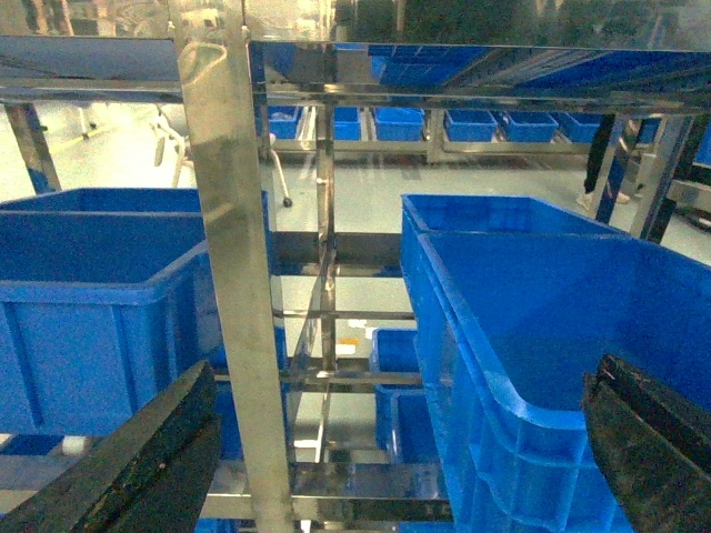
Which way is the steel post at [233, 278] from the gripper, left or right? Left.
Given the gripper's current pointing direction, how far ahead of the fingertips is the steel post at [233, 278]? 18.1 cm.
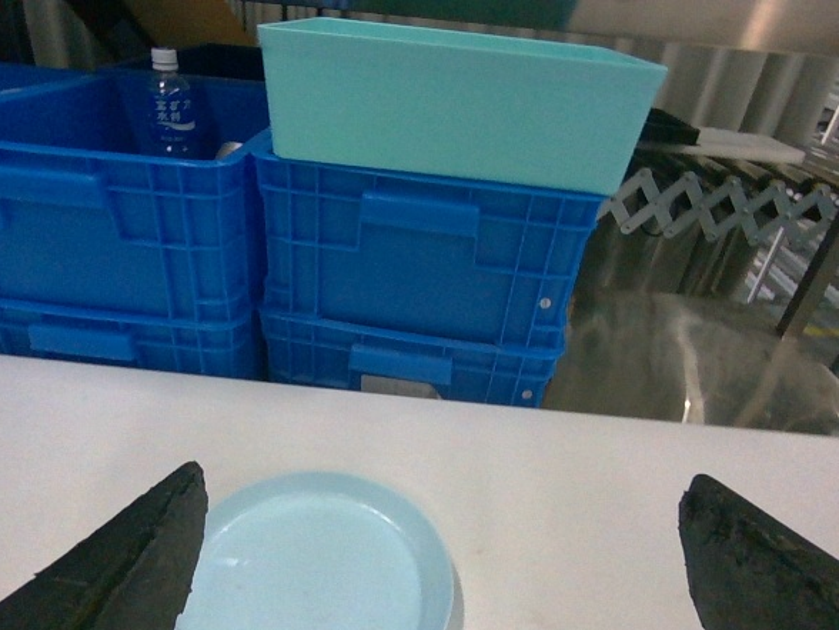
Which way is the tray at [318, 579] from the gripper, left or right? Left.
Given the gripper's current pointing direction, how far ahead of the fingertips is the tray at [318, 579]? 18.1 cm.
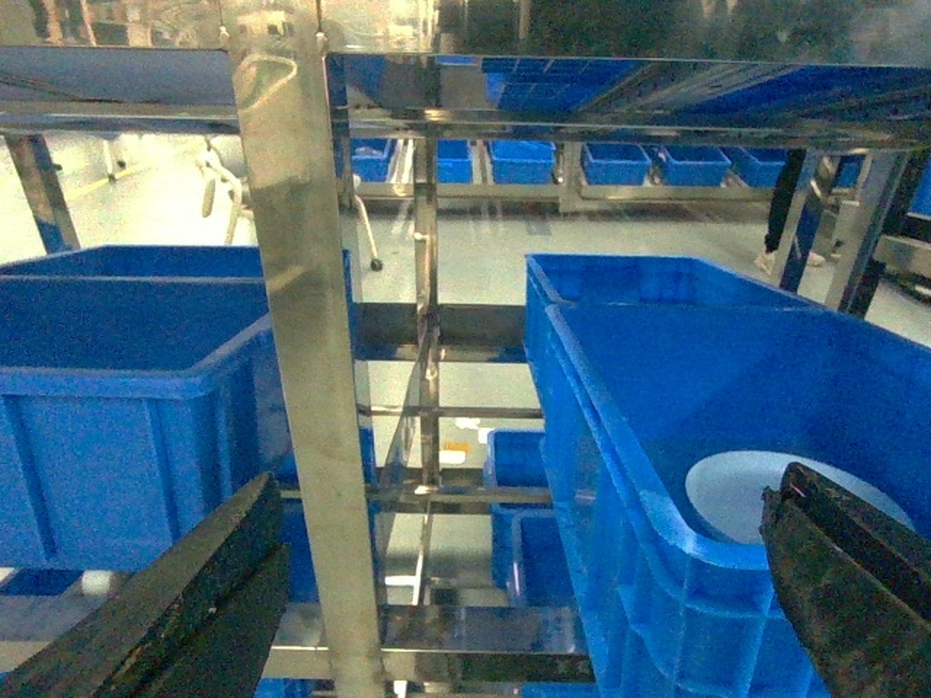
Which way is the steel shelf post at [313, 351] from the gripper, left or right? Left.
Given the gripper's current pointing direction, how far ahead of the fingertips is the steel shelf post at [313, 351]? 18.1 cm.
